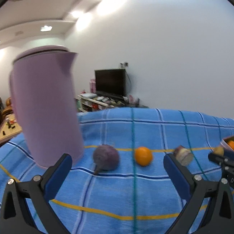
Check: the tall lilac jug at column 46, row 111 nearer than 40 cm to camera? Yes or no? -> yes
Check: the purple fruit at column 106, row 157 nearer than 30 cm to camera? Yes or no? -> yes
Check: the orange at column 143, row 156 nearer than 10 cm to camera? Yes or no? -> no
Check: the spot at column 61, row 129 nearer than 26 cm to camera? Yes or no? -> yes
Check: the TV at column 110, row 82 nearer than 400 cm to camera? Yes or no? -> yes
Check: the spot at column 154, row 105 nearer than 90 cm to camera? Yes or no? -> no
